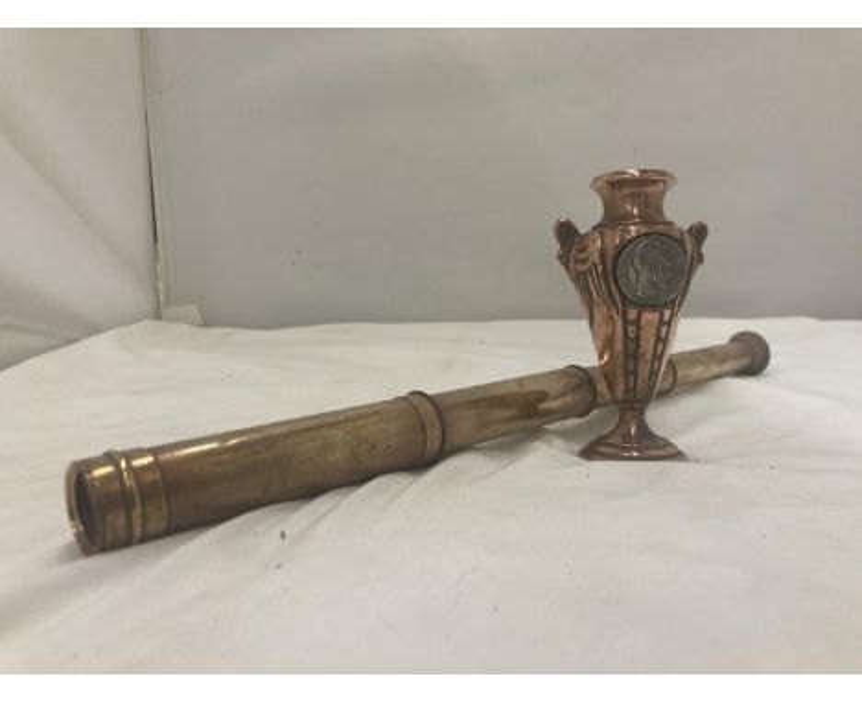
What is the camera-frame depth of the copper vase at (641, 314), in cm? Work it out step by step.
Edges: (630, 169), (630, 460)
Physical size across the view ~ 10.5 cm
Size in pixels = 460 - 169 = 291 px
Focal length ~ 750 px
Distance from the camera = focal length * physical size / size in pixels = 750 * 10.5 / 291 = 27.1 cm
